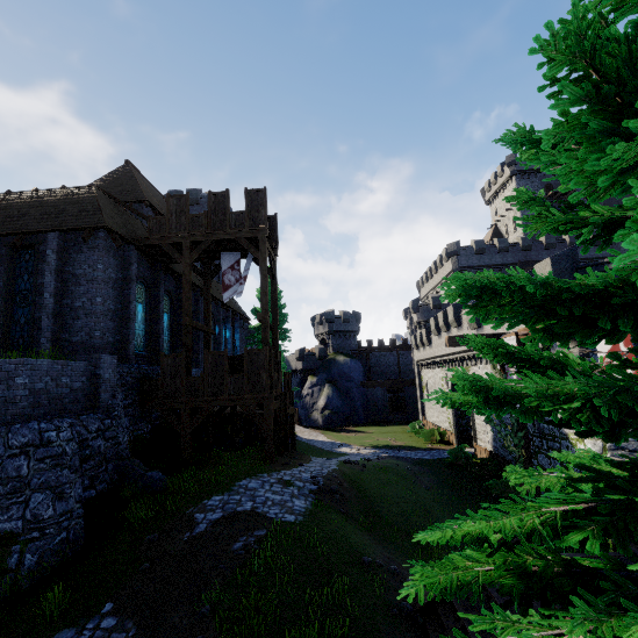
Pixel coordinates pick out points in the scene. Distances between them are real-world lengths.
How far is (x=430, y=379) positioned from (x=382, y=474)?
23.6 meters

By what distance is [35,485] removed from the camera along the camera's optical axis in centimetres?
1002

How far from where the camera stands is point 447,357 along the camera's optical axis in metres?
34.2

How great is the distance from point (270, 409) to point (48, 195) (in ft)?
50.2

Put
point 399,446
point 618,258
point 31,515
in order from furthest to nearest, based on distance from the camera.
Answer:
point 399,446 > point 31,515 > point 618,258

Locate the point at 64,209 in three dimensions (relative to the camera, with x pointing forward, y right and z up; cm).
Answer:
(1734, -1195, 514)

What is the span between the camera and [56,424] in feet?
37.2

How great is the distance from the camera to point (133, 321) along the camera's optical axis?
18.0 m

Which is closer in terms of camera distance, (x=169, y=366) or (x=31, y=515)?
(x=31, y=515)

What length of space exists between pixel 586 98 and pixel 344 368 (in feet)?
182

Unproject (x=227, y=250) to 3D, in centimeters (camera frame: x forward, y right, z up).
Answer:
(1995, -492, 369)

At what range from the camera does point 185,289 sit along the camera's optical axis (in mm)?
17992

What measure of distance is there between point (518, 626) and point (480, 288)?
205 centimetres

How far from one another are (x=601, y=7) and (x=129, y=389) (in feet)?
60.2

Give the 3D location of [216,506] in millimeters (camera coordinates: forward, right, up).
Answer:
(11770, -3226, -5923)

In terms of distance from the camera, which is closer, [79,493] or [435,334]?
[79,493]

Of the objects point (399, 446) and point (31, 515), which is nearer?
point (31, 515)

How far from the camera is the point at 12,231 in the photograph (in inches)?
641

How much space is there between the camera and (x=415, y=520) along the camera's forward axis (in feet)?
50.8

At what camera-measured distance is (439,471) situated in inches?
1010

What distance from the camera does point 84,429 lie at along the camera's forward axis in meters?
12.6

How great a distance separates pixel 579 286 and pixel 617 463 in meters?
1.48

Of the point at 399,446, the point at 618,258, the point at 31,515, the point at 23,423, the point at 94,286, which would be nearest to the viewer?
the point at 618,258
